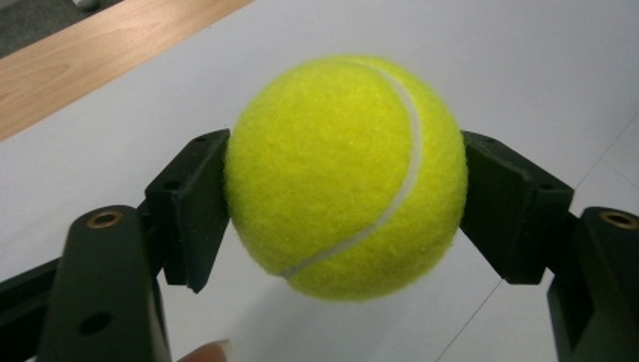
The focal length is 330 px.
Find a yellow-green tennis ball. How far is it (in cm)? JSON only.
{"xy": [347, 160], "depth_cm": 7.8}
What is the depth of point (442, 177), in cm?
8.3
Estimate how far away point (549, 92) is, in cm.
27.5
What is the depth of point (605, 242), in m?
0.065
